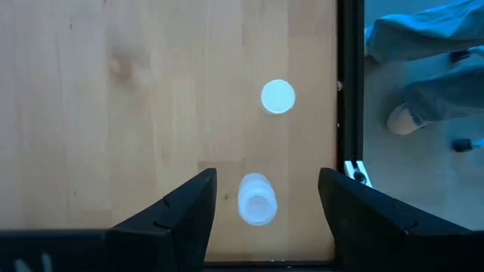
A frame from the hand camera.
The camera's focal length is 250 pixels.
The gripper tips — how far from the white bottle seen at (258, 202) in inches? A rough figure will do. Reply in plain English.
The gap is 4 in.
